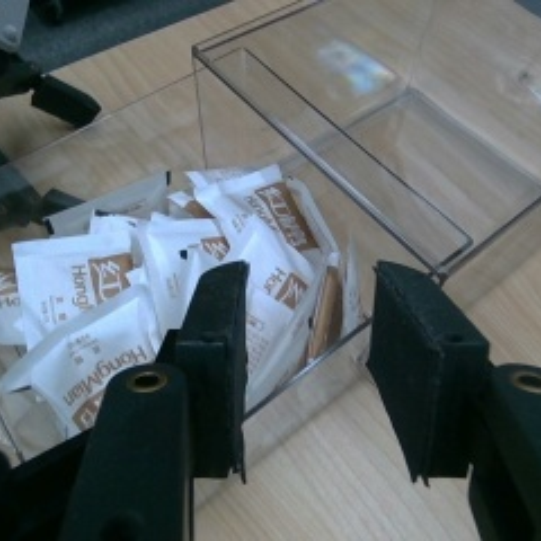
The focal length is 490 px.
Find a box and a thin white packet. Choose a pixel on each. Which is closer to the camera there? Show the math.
Box: pixel (433, 107), depth ~ 37.0 cm
Thin white packet: pixel (73, 269), depth ~ 21.4 cm
Depths: 21.4 < 37.0
Answer: thin white packet
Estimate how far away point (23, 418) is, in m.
0.19
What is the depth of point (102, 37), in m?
1.35
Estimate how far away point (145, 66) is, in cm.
39.0
